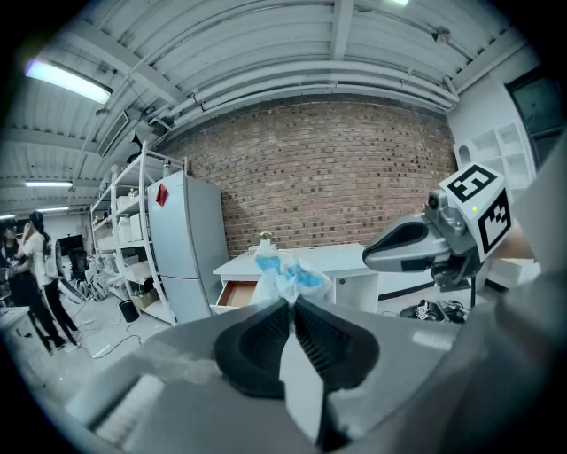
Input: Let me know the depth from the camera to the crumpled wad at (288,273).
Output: Approx. 0.10m
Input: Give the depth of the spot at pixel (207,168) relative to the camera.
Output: Approx. 1.38m
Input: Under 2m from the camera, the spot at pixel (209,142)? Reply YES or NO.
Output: YES
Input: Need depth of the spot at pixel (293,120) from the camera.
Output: Approx. 1.20m
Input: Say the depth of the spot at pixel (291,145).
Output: Approx. 1.24m
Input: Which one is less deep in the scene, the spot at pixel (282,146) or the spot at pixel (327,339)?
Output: The spot at pixel (327,339)
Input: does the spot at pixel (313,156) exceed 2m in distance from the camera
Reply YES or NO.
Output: NO
